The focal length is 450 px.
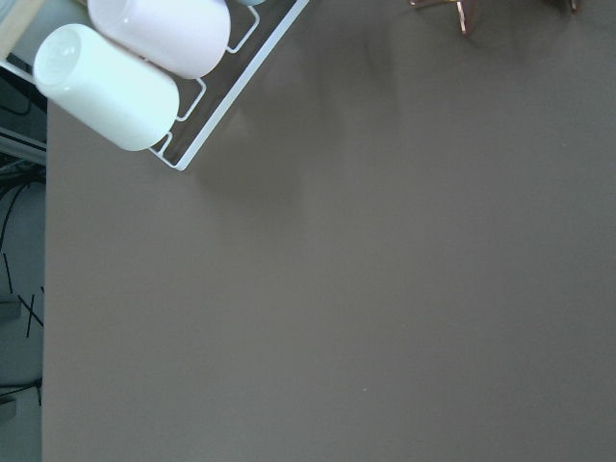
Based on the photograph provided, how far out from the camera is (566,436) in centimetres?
35.6

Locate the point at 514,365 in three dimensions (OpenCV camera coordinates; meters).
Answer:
(0.170, 0.109, 0.369)

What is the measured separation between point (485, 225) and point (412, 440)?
19.1 cm

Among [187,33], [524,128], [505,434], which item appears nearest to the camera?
[187,33]

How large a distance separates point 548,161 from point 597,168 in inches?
1.55

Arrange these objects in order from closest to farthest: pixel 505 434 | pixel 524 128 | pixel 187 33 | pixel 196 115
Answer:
pixel 187 33 → pixel 505 434 → pixel 524 128 → pixel 196 115

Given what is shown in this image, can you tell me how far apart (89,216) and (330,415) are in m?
0.30

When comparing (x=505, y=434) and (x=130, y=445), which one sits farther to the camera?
(x=130, y=445)

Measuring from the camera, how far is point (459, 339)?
1.239ft

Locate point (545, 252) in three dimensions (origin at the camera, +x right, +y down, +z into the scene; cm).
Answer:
(19.8, 1.6, 37.5)

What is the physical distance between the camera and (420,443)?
373 mm

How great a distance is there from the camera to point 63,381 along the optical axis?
42.7cm

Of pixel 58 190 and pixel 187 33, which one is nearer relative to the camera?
pixel 187 33

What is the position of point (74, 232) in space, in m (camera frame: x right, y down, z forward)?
(-0.232, -0.001, 0.443)

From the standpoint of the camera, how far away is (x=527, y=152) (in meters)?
0.39

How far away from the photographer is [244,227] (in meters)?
0.42

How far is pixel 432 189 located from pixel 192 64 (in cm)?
22.5

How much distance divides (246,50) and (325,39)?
7.8 cm

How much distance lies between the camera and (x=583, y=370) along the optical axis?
0.36 m

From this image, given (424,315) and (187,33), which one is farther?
(424,315)

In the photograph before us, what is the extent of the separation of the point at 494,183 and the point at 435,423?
0.21 meters

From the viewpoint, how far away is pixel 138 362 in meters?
0.42

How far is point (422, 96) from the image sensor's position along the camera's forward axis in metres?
0.41
